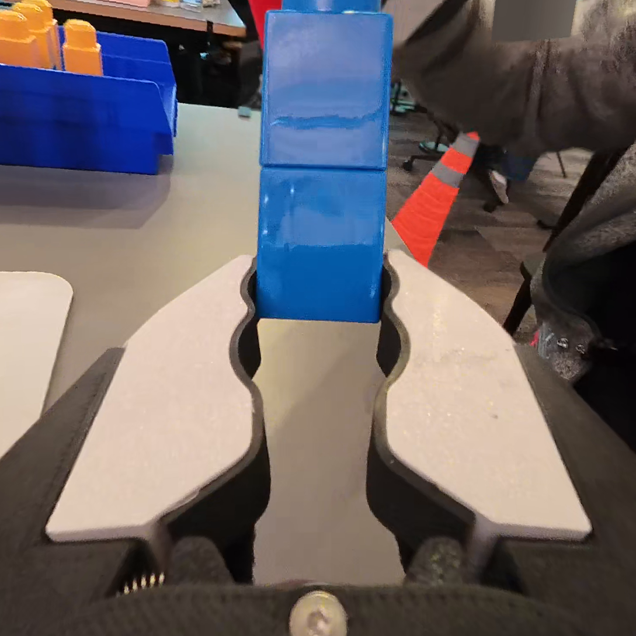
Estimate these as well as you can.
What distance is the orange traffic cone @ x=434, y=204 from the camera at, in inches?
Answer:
about 67.7 in
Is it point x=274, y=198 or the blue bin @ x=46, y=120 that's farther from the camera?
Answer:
the blue bin @ x=46, y=120
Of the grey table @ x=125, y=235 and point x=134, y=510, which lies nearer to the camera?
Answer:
point x=134, y=510
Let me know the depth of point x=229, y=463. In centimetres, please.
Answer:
about 7.1 cm
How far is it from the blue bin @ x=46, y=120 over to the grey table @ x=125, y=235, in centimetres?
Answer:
about 15.6 cm
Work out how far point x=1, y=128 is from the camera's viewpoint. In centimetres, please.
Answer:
about 45.3 cm
